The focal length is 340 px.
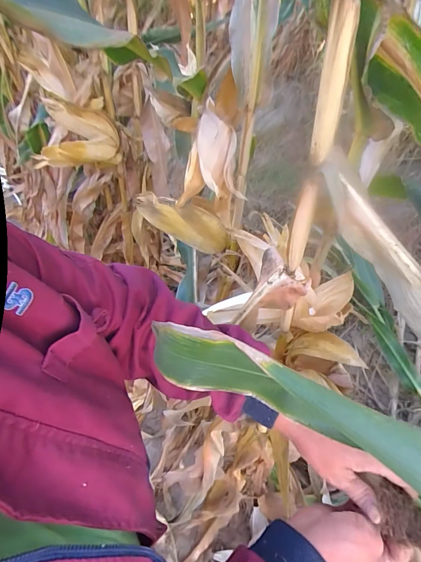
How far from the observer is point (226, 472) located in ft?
3.287

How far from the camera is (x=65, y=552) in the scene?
0.217 metres

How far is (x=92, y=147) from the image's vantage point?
0.827 metres

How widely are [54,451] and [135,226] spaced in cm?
85.7

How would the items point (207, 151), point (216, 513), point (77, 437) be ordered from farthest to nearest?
point (216, 513)
point (207, 151)
point (77, 437)

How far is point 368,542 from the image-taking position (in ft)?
1.016

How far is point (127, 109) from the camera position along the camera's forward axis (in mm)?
1019

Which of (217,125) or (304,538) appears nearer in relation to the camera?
(304,538)

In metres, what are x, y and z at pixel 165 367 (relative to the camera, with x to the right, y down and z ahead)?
(-0.036, 0.068, 0.271)

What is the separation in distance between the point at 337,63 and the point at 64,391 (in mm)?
297

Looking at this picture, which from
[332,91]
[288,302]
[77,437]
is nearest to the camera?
[332,91]

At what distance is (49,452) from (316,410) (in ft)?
0.614

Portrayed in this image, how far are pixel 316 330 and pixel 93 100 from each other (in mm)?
741

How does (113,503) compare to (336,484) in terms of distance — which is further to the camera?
(336,484)

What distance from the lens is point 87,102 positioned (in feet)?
2.685

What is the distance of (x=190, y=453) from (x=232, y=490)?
0.280 meters

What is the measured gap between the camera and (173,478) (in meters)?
1.211

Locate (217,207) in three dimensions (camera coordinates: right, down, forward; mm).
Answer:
(12, -121, 558)

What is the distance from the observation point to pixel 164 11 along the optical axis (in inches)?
89.51

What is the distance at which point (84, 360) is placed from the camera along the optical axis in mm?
297

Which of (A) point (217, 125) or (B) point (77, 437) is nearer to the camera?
(B) point (77, 437)

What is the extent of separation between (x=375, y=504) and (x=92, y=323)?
318mm

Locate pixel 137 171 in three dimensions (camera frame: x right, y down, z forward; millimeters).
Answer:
(-215, -324, 1006)
